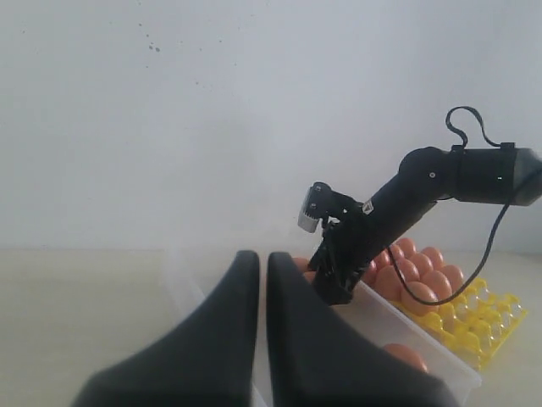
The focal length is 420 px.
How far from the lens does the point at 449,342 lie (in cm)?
55.9

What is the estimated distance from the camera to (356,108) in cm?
68.8

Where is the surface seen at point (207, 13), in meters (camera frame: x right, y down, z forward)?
(-0.086, -0.235, 0.577)

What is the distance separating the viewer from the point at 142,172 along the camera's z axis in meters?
0.627

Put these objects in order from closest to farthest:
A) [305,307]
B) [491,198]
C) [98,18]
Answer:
[305,307] < [491,198] < [98,18]

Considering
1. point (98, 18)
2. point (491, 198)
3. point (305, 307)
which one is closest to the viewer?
point (305, 307)

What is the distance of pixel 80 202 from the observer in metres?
0.618

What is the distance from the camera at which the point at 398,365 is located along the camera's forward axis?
5.9cm

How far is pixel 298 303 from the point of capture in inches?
3.29

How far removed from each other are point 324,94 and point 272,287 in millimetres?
602

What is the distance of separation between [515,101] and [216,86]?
0.552 meters

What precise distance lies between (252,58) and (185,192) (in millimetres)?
227

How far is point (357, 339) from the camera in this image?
6.8cm

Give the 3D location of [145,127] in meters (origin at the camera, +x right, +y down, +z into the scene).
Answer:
(-0.180, -0.083, 0.606)

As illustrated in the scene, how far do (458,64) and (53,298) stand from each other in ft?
2.318

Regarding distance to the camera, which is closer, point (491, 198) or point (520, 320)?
point (491, 198)

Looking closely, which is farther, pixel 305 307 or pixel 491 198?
pixel 491 198

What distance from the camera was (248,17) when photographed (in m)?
0.593

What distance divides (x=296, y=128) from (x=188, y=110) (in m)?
0.174

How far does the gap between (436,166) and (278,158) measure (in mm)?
304

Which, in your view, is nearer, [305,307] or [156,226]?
[305,307]

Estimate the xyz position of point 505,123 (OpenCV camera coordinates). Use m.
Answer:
(0.438, -0.114, 0.782)

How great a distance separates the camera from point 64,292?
53.6cm
